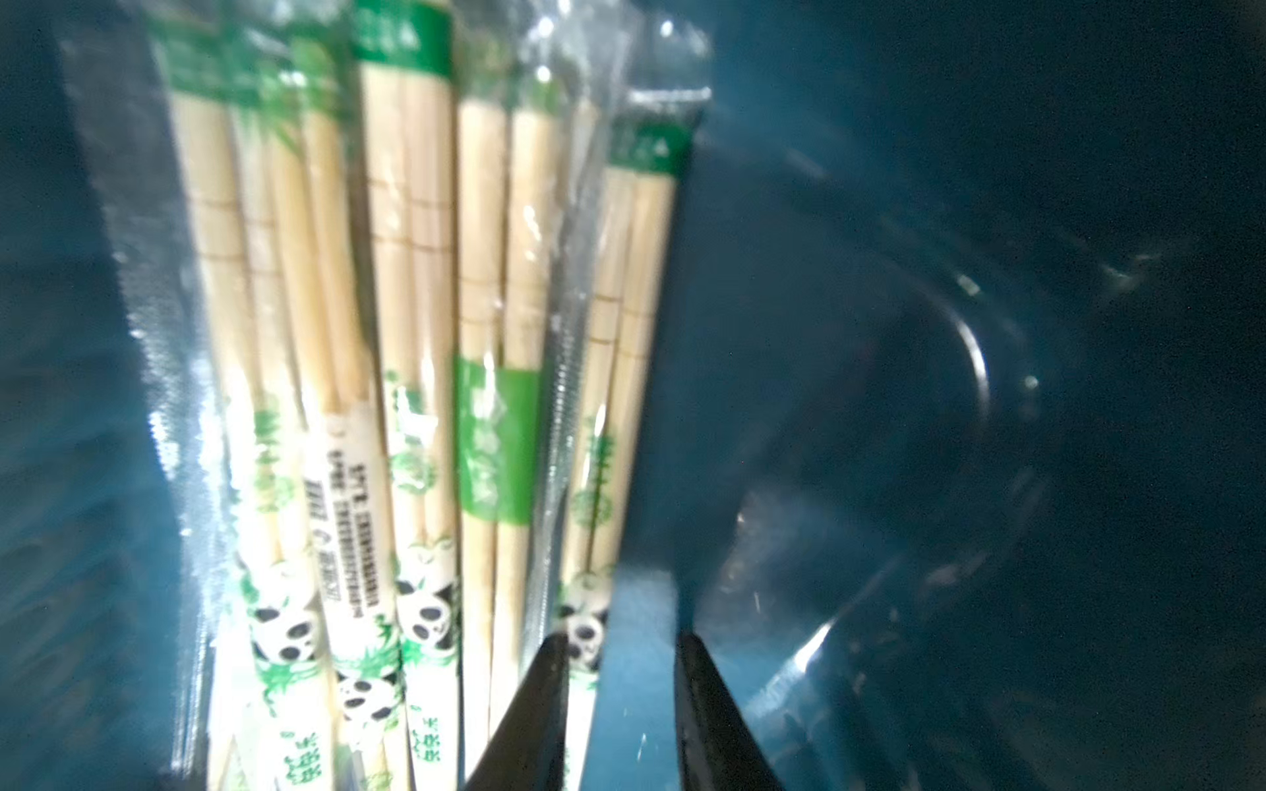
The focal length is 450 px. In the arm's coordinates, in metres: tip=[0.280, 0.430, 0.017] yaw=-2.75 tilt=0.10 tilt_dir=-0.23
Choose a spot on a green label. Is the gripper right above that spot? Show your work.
Green label: pixel (648, 146)
Where the gripper would land: (622, 644)
Gap right in the image ≈ 0.003 m
Gap up in the image ≈ 0.089 m
Image right, in the arm's axes = (cos(yaw), sin(yaw)) = (cos(-2.75), sin(-2.75)) = (-0.924, -0.382)
Image up, in the arm's axes = (-sin(yaw), cos(yaw)) = (0.382, -0.924)
Move = gap right * image right + gap up * image up = 0.003 * (-0.924, -0.382) + 0.089 * (0.382, -0.924) = (0.031, -0.083) m
Goal = tip + move = (0.280, 0.430) + (0.031, -0.083) = (0.311, 0.347) m
Distance to move = sqrt(0.031^2 + (-0.083)^2) = 0.089 m
Lined up (within 0.02 m)? 0.089 >= 0.02, so no
